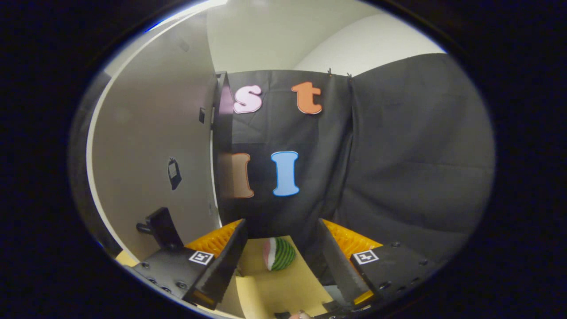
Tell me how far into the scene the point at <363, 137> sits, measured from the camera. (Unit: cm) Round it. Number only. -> 78
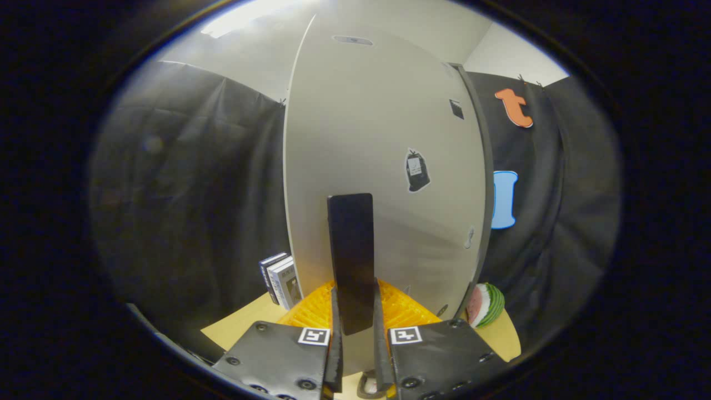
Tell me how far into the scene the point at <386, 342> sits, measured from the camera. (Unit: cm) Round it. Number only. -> 6
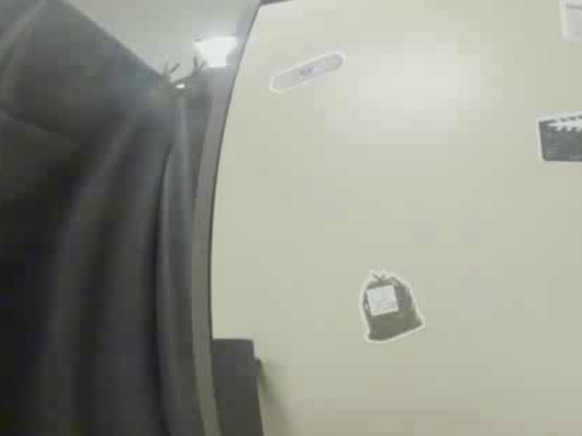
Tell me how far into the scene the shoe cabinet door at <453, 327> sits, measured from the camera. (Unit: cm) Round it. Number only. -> 27
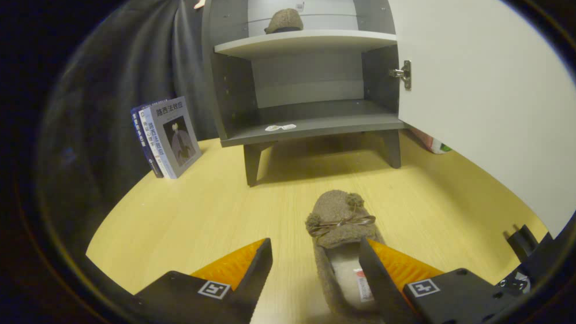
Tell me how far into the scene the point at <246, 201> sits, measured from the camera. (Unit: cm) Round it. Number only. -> 37
